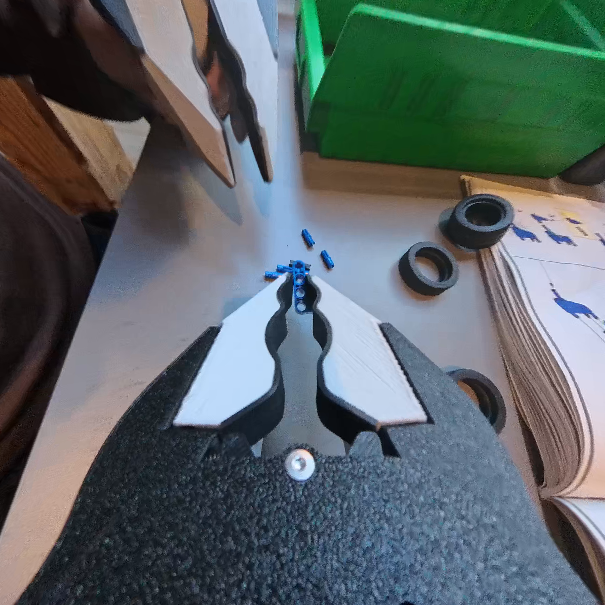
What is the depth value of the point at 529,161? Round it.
The point at 529,161 sits 10in from the camera.
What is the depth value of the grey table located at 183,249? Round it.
The grey table located at 183,249 sits 7in from the camera.
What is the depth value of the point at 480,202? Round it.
The point at 480,202 sits 8in from the camera.
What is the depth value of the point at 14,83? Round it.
The point at 14,83 sits 18in from the camera.
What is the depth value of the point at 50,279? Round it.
The point at 50,279 sits 8in from the camera.
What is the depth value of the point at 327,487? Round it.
The point at 327,487 sits 2in from the camera.
